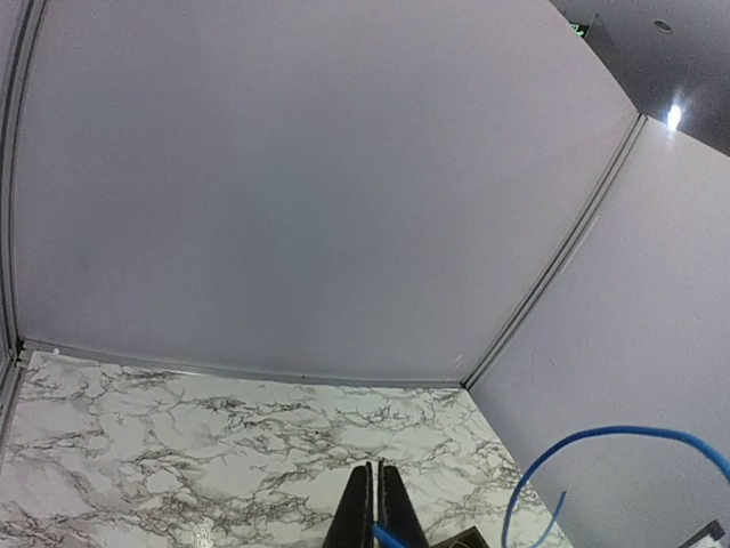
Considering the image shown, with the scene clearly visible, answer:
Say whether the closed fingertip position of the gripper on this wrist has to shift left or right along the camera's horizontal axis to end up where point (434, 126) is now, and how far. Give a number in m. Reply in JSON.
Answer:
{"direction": "right", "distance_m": 0.106}

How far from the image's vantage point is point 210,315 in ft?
2.22

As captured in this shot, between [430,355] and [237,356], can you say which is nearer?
[237,356]

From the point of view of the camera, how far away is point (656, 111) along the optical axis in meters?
1.93

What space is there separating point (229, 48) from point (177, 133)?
0.14m

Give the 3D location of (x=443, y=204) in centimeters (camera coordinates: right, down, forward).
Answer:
(13.8, -14.9, 73.5)

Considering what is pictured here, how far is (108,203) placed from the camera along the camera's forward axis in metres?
0.49

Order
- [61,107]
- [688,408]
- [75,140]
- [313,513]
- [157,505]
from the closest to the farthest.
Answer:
[61,107], [75,140], [157,505], [313,513], [688,408]

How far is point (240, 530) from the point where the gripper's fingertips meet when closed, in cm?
54.2

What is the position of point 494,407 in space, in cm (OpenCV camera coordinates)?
(35.7, 36.6, 104.9)

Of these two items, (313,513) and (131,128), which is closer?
(131,128)

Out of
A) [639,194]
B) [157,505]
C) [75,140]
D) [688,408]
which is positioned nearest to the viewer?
[75,140]

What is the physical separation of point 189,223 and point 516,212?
0.67 metres

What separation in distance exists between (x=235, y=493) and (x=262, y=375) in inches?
11.76

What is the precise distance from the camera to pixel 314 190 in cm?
61.7

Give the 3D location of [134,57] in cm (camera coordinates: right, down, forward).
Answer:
(-32.3, -30.3, 39.3)

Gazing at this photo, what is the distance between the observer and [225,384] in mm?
719

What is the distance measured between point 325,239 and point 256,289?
0.16 meters

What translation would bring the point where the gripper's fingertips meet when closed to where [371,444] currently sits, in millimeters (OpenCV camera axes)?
(-3, 289, 669)

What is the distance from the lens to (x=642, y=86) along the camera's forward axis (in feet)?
6.32

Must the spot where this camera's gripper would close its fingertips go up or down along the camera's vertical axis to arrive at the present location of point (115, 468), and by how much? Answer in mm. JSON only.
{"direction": "down", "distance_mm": 234}

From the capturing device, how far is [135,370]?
0.63 metres

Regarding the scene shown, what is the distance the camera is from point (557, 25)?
22.80 inches

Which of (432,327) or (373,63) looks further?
(432,327)

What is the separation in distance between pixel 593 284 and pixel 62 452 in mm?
1173

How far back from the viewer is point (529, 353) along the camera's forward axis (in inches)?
39.91

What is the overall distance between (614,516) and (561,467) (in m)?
0.20
